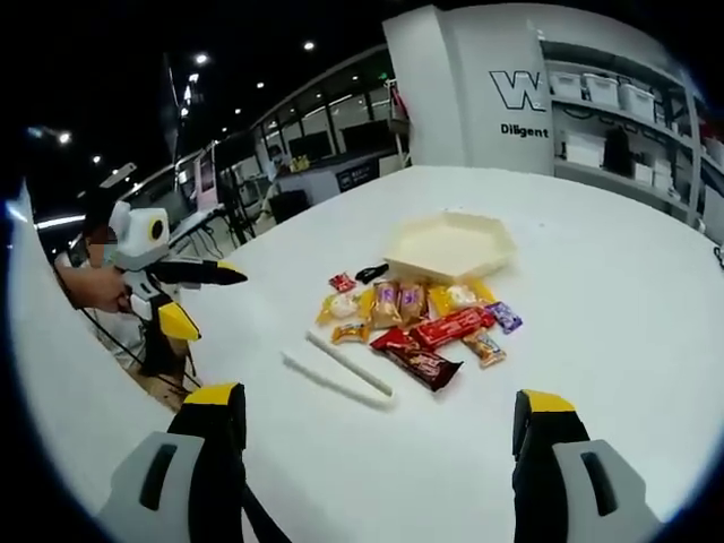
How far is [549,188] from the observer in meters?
0.598

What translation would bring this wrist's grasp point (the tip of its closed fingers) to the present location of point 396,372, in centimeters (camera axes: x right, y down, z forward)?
(0.9, 3.3, 9.4)

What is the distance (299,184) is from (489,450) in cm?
281.7

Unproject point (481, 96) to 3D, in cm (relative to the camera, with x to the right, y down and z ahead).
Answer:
(111.3, -196.3, 176.7)

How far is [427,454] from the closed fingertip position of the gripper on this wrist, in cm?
8.7

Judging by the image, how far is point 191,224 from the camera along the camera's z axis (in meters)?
0.668

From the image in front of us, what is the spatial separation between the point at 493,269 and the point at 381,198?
49.1 cm

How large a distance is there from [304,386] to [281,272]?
27.5 cm

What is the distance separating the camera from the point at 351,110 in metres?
3.209

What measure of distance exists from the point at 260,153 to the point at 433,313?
5.705 meters

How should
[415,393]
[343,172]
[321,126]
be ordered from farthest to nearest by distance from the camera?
[321,126]
[343,172]
[415,393]

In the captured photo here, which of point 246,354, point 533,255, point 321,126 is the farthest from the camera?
point 321,126

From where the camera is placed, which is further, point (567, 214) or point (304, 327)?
point (567, 214)

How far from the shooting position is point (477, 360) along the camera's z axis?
21.1 centimetres

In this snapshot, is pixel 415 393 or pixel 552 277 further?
pixel 552 277

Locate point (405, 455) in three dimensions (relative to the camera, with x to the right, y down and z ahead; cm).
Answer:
(2.4, 13.6, 15.2)

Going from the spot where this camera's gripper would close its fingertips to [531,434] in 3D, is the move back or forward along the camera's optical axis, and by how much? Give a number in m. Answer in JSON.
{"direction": "back", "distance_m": 0.069}

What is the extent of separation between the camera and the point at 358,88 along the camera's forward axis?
2890 millimetres

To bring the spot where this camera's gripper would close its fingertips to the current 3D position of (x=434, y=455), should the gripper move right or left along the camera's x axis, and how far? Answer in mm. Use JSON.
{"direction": "right", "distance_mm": 35}

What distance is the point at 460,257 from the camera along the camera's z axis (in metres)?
0.353

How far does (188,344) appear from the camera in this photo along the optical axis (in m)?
0.309

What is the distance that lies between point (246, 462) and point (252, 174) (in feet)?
17.624

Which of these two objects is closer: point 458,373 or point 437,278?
point 458,373

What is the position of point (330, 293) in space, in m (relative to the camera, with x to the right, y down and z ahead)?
(-0.067, 0.016, 0.352)

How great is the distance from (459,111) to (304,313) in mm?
2560

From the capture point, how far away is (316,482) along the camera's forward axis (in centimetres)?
13.9

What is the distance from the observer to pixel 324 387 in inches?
8.68
